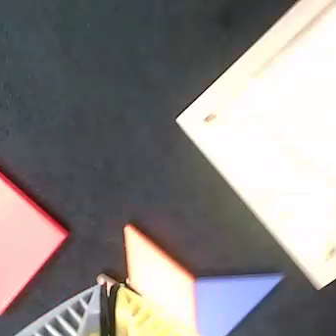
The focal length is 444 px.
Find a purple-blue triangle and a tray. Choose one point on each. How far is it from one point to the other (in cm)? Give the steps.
Purple-blue triangle: pixel (231, 300), depth ~ 24.6 cm
Tray: pixel (324, 138), depth ~ 22.9 cm
Offset in the image plane ~ 9.6 cm
Depth offset = 24.6 - 22.9 = 1.7 cm
Distance = sqrt(offset in the image plane**2 + depth offset**2) = sqrt(9.6**2 + 1.7**2) = 9.7 cm
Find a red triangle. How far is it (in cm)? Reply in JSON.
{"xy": [16, 236], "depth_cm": 26.2}
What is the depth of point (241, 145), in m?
0.236
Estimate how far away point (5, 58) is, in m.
0.247
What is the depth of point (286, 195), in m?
0.236
